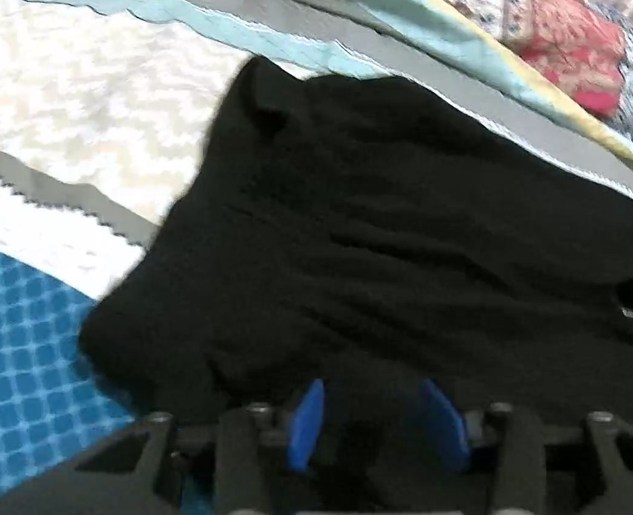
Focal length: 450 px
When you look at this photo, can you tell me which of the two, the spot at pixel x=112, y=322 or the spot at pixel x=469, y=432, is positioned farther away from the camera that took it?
It's the spot at pixel x=112, y=322.
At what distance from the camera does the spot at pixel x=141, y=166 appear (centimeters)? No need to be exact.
Its depth is about 25 centimetres.
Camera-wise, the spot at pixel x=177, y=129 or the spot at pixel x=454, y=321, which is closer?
That's the spot at pixel x=454, y=321.
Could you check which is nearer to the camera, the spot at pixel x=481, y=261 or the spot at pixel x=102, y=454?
The spot at pixel x=102, y=454 is closer.
